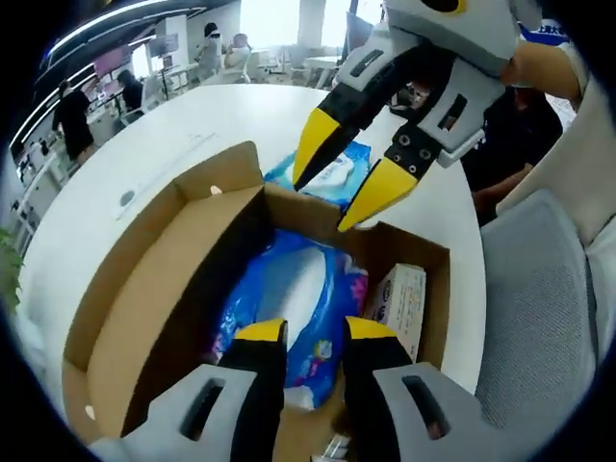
the blue wipes pack near 332,173 z distance from camera (mm): 252
the point at 407,139 z distance from camera (mm): 84
depth at the point at 203,143 (mm): 353
the point at 369,177 vs the point at 452,337 farther: point at 452,337
sensor-to-point at 429,344 distance (mm): 102
depth at the point at 392,273 (mm): 148
spatial distance the point at 203,143 to the blue wipes pack near 332,173 (mm): 296
the point at 429,344 → the point at 369,177 length (mm): 111
